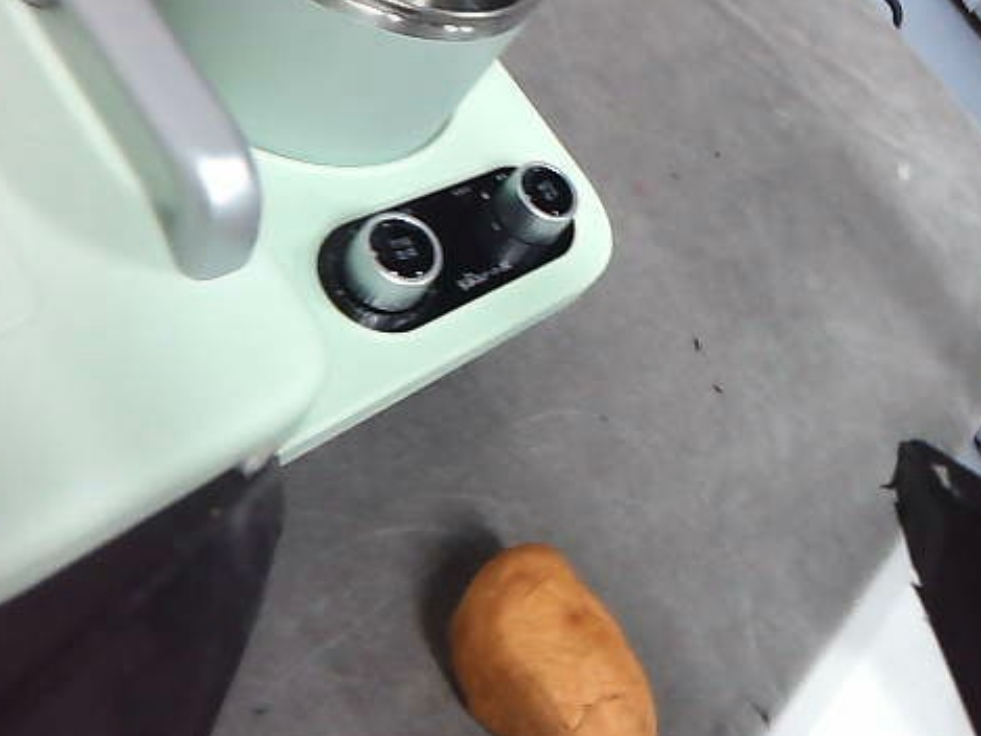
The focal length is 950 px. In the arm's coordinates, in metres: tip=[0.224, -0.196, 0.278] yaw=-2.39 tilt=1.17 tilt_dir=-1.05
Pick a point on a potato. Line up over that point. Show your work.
Potato: at (549, 674)
Spot straight below the gripper: below the image
Offset right in the image ≈ 0.099 m
Offset up in the image ≈ 0.056 m
Image right, in the arm's axes = (cos(yaw), sin(yaw)) = (cos(-2.39), sin(-2.39)) = (-0.731, -0.683)
Image up, in the arm's axes = (-sin(yaw), cos(yaw)) = (0.683, -0.731)
Move = offset right · image right + offset up · image up = 0.099 · (-0.731, -0.683) + 0.056 · (0.683, -0.731) = (-0.034, -0.109) m
Target = tip + move = (0.224, -0.196) + (-0.034, -0.109) = (0.190, -0.305) m
Length of the move = √((-0.034)² + (-0.109)²) = 0.114 m
Lined up before moving (within 0.02 m)? 0.114 ≥ 0.02, so no
